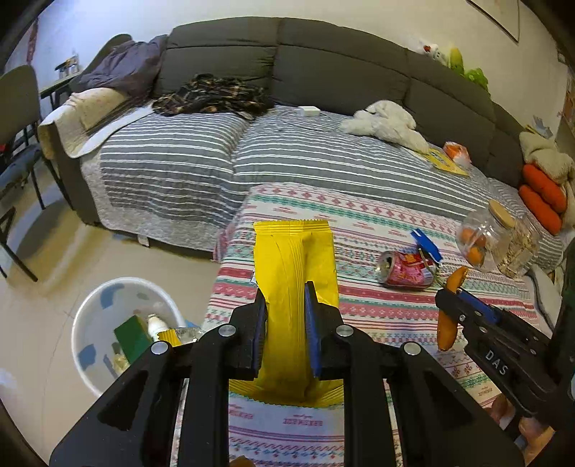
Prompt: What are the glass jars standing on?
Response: They are standing on a table covered with a red, white and blue patterned cloth.

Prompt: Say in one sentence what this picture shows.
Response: It shows black robot grippers working over a cloth-covered table in a living room, with a sofa behind it and a white basin on the floor.

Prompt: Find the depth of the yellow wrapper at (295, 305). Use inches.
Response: The range from the camera to the yellow wrapper at (295, 305) is 4.2 inches.

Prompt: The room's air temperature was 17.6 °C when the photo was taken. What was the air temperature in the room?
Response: 17.6 °C

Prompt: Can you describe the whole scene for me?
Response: Two black robot grippers reach over a table with a patterned cloth, with a crumpled yellow wrapper near the middle and a reddish-brown wrapper and glass jars to the right. Behind the table is a dark grey sofa with a striped cover and a white plush toy on it. A round white basin with a few items inside sits on the floor to the left.

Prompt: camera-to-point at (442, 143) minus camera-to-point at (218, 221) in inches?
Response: The depth gap between the point at (218, 221) and the farther point at (442, 143) is 9.0 inches.

